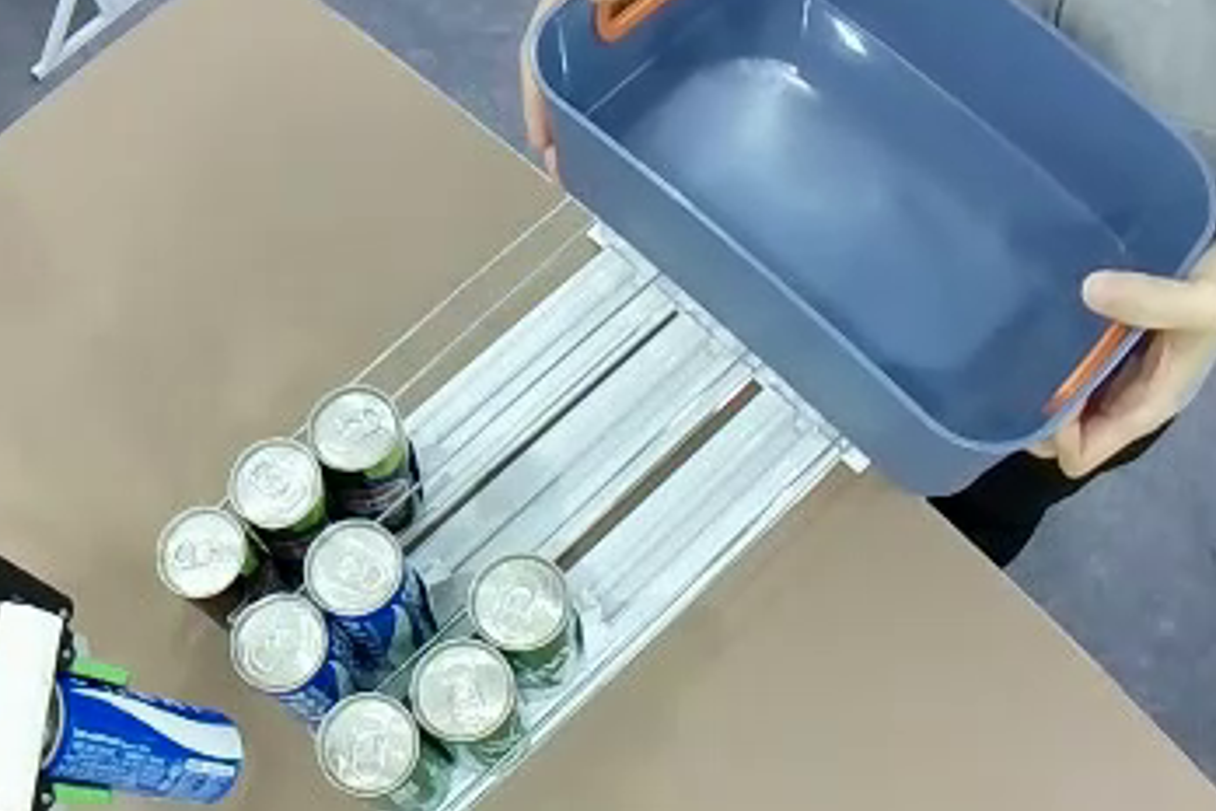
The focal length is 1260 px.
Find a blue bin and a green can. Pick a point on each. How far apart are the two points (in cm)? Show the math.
Blue bin: pixel (871, 162), depth ≈ 61.8 cm
Green can: pixel (459, 686), depth ≈ 61.4 cm
Offset in the image plane ≈ 34.7 cm
Depth offset = 61.8 − 61.4 = 0.4 cm
Straight-line distance = √(offset in the image plane² + depth offset²) = √(34.7² + 0.4²) = 34.7 cm
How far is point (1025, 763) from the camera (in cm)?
69.7
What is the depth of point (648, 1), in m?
0.576
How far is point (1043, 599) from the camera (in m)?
1.622
